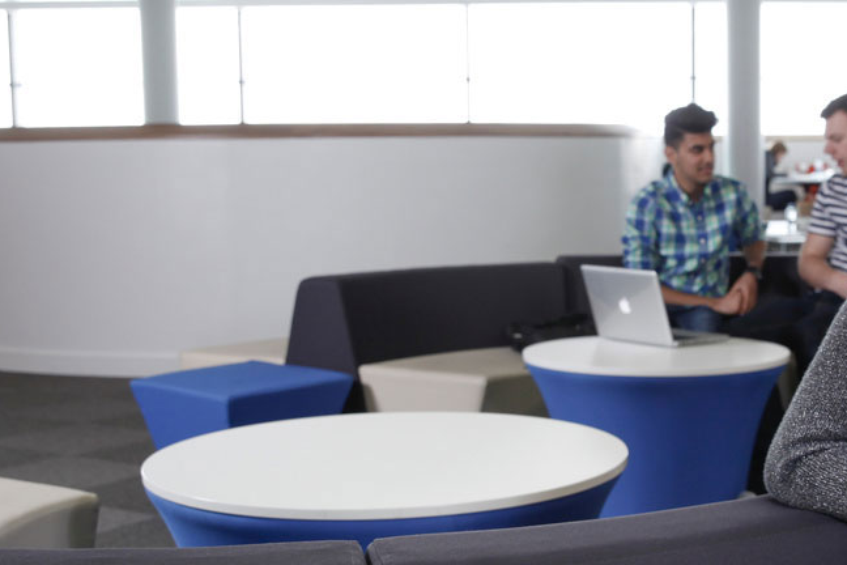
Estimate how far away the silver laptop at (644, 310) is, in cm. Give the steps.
Opposite edges: (593, 322), (721, 337)
True span ≈ 35.8 cm
Span in the image = √((721 - 593)² + (337 - 322)²) = 129 px
Focal length ≈ 1290 px
Depth = focal length · true span / span in the image = 1290 · 35.8 / 129 = 358.0 cm
